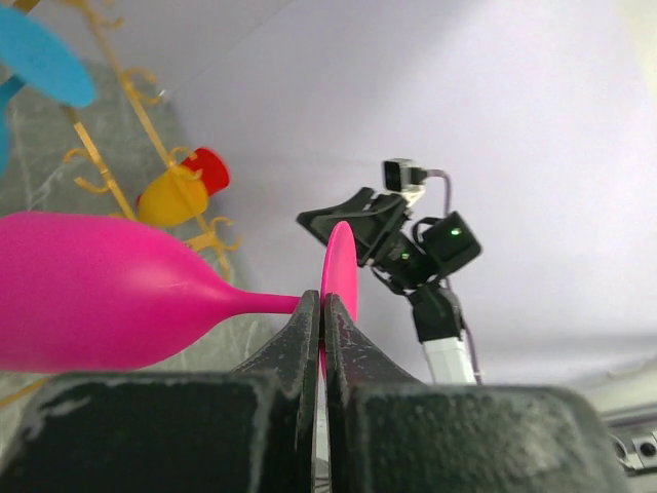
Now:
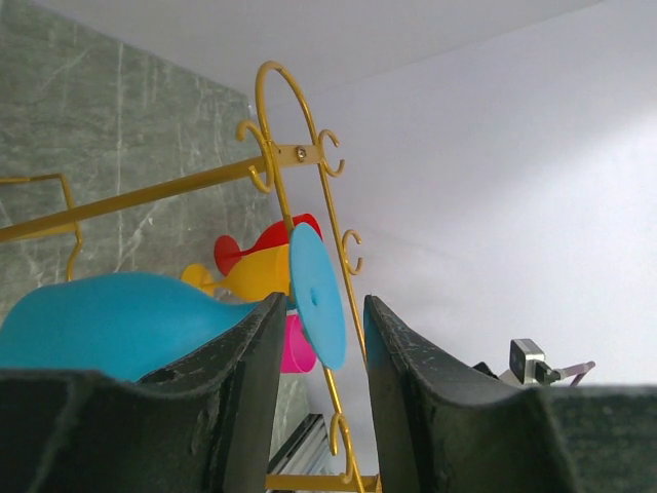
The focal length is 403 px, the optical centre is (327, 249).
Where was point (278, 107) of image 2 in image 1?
[186, 83]
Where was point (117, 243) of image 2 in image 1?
[25, 191]
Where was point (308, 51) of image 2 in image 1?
[179, 14]
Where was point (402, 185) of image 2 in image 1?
[304, 115]
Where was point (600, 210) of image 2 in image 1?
[474, 80]
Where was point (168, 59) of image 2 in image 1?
hidden
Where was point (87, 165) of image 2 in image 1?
out of view
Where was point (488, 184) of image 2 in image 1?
[374, 89]
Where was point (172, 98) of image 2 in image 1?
hidden
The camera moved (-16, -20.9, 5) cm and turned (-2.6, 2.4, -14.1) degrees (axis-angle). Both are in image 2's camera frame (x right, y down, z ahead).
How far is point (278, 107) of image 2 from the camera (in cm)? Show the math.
Match in image 1: (186, 83)
Lens distortion: small
With the camera's turn undone = (186, 83) rotated by (2.6, -2.4, 14.1) degrees = (213, 26)
Disparity in y = 26 − 107 = -81 px
Pixels from centre = 26 − 249 = -223 px
Depth = (focal length × move down − pixels from centre × move ahead) / disparity = (403 × (-20.9) − (-223) × 5) / (-81) = (-8422.7 − (-1115)) / (-81) = -7307.7 / (-81) = 90.2 cm
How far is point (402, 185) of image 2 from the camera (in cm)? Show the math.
Match in image 1: (304, 115)
Lens distortion: small
With the camera's turn undone = (304, 115) rotated by (2.6, -2.4, 14.1) degrees = (323, 91)
Disparity in y = 91 − 185 = -94 px
Pixels from centre = 91 − 249 = -158 px
Depth = (focal length × move down − pixels from centre × move ahead) / disparity = (403 × (-20.9) − (-158) × 5) / (-94) = (-8422.7 − (-790)) / (-94) = -7632.7 / (-94) = 81.2 cm
